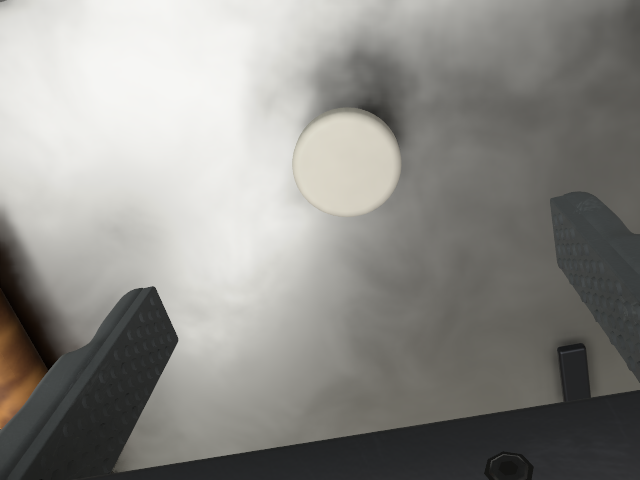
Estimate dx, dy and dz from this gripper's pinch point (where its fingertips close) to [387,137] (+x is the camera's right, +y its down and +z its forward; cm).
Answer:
(2.1, -5.3, 7.8)

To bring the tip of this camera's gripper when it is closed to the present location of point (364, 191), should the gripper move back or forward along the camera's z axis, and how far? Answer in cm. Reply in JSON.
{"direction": "forward", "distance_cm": 8.8}

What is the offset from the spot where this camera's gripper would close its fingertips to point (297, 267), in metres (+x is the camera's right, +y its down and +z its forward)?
(-0.020, 0.005, 0.144)

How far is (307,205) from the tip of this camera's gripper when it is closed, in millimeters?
133

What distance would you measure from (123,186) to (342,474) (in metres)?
0.252

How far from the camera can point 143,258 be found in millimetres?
303

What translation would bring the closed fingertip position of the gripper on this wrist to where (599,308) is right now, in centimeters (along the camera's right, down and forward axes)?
(5.2, 0.5, -3.6)

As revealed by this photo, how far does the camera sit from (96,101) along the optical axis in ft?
0.879

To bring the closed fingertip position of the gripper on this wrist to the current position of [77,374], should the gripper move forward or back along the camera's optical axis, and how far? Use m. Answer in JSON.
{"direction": "back", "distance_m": 0.031}

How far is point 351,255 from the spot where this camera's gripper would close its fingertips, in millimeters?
140

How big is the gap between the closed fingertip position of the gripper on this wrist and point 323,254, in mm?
140

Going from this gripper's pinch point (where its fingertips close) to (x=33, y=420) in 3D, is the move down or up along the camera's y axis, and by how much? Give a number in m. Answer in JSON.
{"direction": "down", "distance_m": 0.027}

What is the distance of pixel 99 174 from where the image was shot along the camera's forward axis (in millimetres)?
284

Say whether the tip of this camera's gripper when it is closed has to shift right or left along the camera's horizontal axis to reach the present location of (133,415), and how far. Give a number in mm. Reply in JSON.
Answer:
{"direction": "left", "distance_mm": 54}

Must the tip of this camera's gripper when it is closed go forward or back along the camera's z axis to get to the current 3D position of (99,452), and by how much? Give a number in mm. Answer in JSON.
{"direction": "back", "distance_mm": 36}

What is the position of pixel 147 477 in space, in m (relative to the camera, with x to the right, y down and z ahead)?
(-0.022, 0.030, 0.070)

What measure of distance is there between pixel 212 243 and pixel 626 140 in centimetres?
21.1

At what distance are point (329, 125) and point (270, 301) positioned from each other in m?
0.117

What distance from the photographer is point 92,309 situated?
0.319 meters

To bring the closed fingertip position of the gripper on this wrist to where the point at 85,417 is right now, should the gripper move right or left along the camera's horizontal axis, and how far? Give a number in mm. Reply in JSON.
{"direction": "left", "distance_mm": 58}
